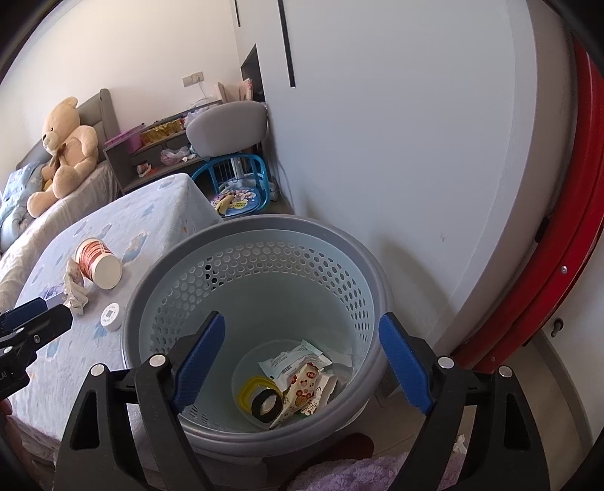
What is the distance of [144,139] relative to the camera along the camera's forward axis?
1357 mm

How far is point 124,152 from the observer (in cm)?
113.5

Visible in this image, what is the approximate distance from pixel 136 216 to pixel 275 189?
2.743ft

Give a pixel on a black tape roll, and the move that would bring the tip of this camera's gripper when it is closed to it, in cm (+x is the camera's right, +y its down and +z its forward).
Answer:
(266, 403), offset (-6.0, 20.8, 18.7)

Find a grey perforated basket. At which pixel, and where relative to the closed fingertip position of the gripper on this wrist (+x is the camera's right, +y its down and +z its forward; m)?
[362, 260], offset (0.057, -0.029, 0.092)

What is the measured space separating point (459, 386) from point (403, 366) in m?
0.028

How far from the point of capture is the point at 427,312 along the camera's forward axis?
0.254 meters

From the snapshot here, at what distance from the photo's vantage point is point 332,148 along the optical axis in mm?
400

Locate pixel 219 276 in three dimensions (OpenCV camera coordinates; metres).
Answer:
(-0.118, 0.033, 0.312)

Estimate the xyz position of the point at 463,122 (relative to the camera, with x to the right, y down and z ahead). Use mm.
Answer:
(126, -103, 128)

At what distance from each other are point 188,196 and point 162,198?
65 mm

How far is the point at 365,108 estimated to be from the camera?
9.86 inches

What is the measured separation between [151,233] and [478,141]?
0.466m

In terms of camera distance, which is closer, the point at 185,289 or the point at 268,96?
the point at 185,289

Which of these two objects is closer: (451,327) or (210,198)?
(451,327)

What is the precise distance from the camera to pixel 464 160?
14.4 centimetres

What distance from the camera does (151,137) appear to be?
137.5 centimetres

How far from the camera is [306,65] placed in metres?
0.357

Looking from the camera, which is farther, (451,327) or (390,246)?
(390,246)
